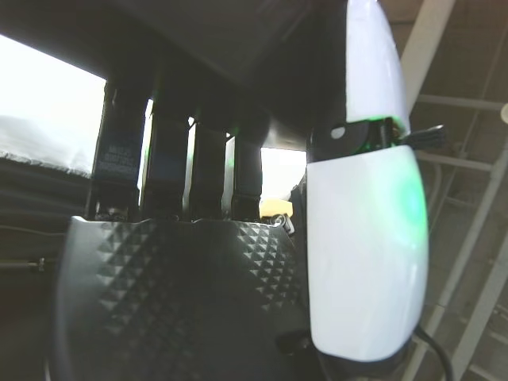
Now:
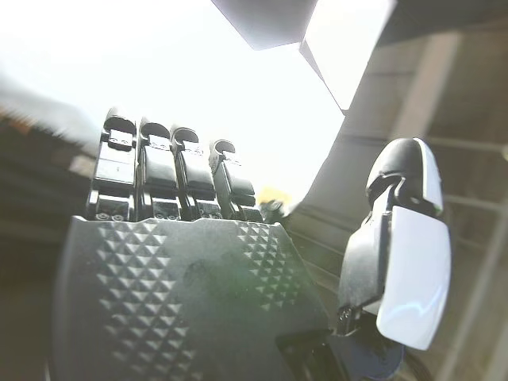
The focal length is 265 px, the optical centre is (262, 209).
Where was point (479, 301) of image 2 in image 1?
[468, 259]
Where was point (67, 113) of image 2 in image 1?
[4, 133]
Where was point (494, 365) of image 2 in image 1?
[477, 317]
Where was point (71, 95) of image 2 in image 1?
[5, 108]
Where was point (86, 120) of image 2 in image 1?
[32, 137]
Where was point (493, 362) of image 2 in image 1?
[476, 314]
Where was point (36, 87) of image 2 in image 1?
out of view
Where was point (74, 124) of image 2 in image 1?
[16, 144]
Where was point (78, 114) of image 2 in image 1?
[20, 132]
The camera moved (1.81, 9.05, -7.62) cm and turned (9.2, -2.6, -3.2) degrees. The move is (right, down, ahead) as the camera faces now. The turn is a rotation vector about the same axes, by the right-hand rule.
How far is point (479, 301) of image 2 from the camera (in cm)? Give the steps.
Match in image 1: (468, 259)
Lens distortion: too large to triangulate
Depth by eye ≈ 165.7 cm
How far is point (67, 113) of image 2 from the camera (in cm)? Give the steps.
Match in image 1: (4, 133)
Lens distortion: too large to triangulate
Depth by eye ≈ 39.2 cm
